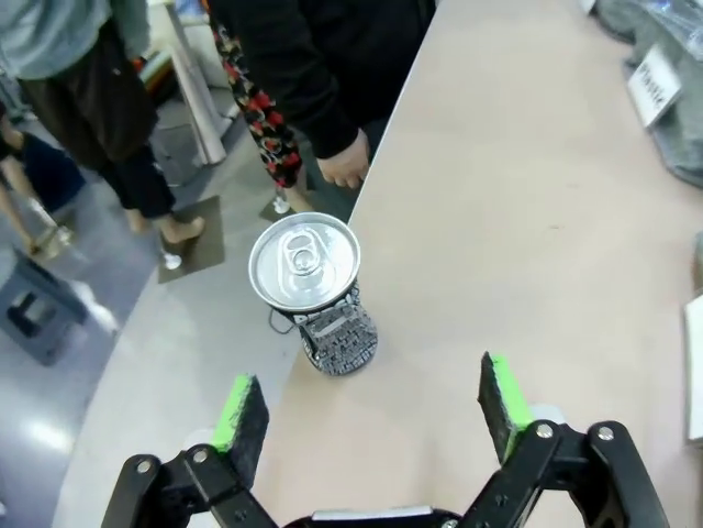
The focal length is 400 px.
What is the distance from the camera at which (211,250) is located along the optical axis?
1521 millimetres

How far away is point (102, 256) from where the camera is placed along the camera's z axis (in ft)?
5.28

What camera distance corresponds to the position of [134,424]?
1.14m

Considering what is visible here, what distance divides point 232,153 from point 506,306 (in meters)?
1.83

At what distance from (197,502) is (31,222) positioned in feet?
7.44

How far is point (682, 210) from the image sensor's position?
0.958 ft

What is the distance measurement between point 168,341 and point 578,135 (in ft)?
4.50

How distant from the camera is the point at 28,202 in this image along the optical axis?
1500mm

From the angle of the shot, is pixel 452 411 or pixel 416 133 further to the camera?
pixel 416 133

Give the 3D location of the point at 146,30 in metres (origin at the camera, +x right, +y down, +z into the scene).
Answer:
(-0.607, -0.704, 0.908)

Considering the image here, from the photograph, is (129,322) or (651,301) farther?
(129,322)

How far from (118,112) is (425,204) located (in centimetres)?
100.4

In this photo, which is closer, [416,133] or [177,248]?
[416,133]

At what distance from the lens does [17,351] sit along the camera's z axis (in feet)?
4.52

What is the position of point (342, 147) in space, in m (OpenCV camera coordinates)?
(-0.017, -0.191, 0.604)

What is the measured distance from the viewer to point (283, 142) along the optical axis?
44.90 inches

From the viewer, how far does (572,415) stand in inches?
8.60

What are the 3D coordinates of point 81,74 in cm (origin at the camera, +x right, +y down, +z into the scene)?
(-71.3, -51.4, 78.1)

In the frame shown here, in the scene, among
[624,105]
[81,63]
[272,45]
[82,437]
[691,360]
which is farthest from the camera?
[82,437]

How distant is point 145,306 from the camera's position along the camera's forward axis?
4.641 feet

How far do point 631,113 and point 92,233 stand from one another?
2.12 metres

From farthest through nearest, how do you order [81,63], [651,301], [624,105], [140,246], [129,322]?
[140,246], [129,322], [81,63], [624,105], [651,301]

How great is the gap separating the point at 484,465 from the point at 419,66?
0.46 metres
